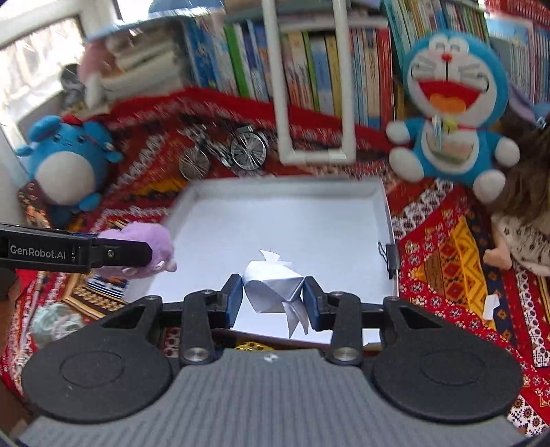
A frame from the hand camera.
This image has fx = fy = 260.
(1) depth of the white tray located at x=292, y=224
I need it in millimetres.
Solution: 341
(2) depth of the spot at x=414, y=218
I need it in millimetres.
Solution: 311
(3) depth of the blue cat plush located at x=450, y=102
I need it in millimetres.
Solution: 255
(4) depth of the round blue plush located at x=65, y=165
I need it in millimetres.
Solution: 384
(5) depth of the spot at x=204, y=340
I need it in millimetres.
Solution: 63
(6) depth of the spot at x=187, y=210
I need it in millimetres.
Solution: 391
